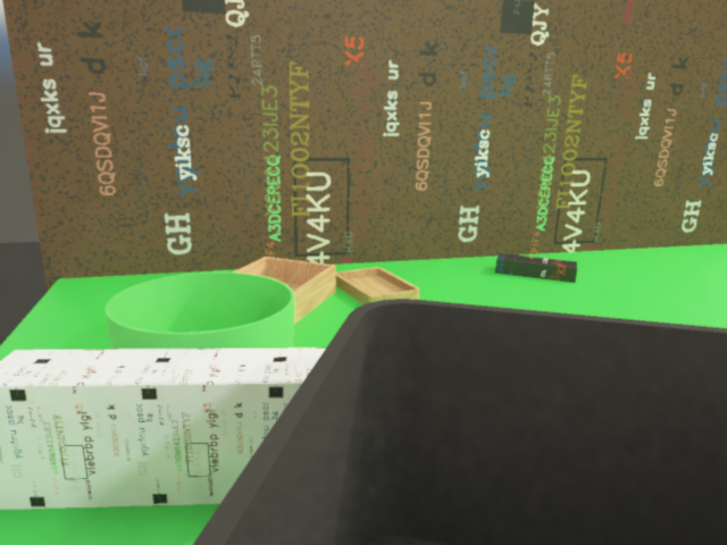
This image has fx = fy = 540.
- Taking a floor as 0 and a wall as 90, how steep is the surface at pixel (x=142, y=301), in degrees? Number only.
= 89
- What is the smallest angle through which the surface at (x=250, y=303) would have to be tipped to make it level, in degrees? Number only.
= 87
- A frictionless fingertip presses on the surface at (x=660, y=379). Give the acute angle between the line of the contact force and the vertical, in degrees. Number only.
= 90
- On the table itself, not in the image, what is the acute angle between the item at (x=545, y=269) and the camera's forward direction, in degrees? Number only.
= 70
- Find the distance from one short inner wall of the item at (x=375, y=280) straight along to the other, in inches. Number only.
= 3
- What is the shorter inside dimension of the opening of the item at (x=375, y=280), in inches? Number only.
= 2
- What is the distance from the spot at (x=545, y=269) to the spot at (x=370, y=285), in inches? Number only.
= 8
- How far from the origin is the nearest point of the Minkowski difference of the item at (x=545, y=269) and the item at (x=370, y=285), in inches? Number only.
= 5
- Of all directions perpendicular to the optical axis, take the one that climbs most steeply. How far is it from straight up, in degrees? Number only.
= 17
